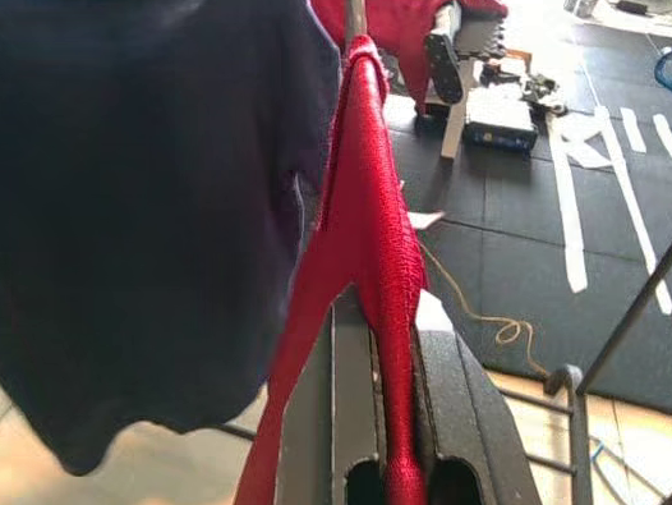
Relative to the surface at [371, 193], how far back does the surface at [198, 24] sit? Roughly is fine.
29 cm.

For the red fabric at [371, 310] and the surface at [431, 33], which is farther from the camera?
The surface at [431, 33].

How far is the surface at [366, 175] from me, looking through this camera? Roughly is fine.
10 cm.

